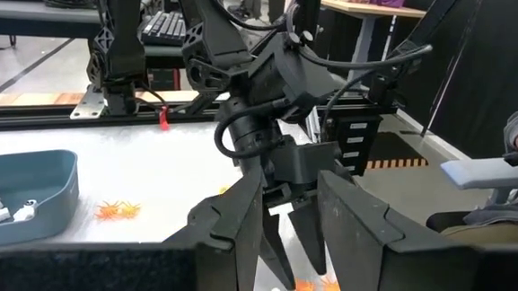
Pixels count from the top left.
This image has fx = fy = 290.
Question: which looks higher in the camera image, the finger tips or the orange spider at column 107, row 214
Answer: The finger tips

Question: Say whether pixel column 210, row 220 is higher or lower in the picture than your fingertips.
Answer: Lower

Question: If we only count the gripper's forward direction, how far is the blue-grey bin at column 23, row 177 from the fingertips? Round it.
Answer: 23cm

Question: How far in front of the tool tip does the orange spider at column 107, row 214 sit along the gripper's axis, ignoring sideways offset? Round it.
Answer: 21cm

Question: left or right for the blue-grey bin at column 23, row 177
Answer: Left

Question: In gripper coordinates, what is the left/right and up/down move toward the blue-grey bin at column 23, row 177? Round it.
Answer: 32cm left and 12cm down

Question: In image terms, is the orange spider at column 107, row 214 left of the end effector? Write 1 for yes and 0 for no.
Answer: 1

